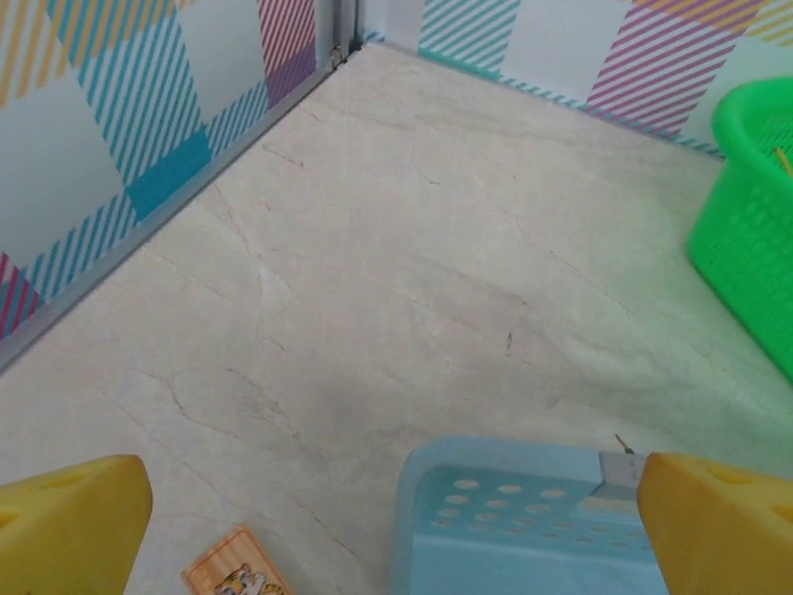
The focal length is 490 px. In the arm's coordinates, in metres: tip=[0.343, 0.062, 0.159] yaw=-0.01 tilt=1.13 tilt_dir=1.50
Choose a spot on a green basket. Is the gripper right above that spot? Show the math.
Green basket: pixel (741, 236)
Spot straight below the gripper: (350, 591)
Gap right in the picture ≈ 0.211 m
Gap up in the picture ≈ 0.168 m
Picture right, in the arm's axes = (cos(yaw), sin(yaw)) = (cos(-0.01), sin(-0.01)) = (1.000, -0.010)
Picture up, in the arm's axes = (-sin(yaw), cos(yaw)) = (0.010, 1.000)
Move = gap right · picture right + gap up · picture up = 0.211 · (1.000, -0.010) + 0.168 · (0.010, 1.000) = (0.213, 0.166) m
Goal = tip + move = (0.343, 0.062) + (0.213, 0.166) = (0.556, 0.228) m
Length of the move = √(0.213² + 0.166²) = 0.270 m
Lined up (within 0.02 m)? 0.270 ≥ 0.02, so no
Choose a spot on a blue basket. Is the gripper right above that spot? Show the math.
Blue basket: pixel (504, 517)
Spot straight below the gripper: (350, 591)
Gap right in the picture ≈ 0.055 m
Gap up in the picture ≈ 0.020 m
Picture right, in the arm's axes = (cos(yaw), sin(yaw)) = (cos(-0.01), sin(-0.01)) = (1.000, -0.010)
Picture up, in the arm's axes = (-sin(yaw), cos(yaw)) = (0.010, 1.000)
Move = gap right · picture right + gap up · picture up = 0.055 · (1.000, -0.010) + 0.020 · (0.010, 1.000) = (0.055, 0.019) m
Goal = tip + move = (0.343, 0.062) + (0.055, 0.019) = (0.398, 0.081) m
Length of the move = √(0.055² + 0.019²) = 0.058 m
Lined up (within 0.02 m)? 0.058 ≥ 0.02, so no
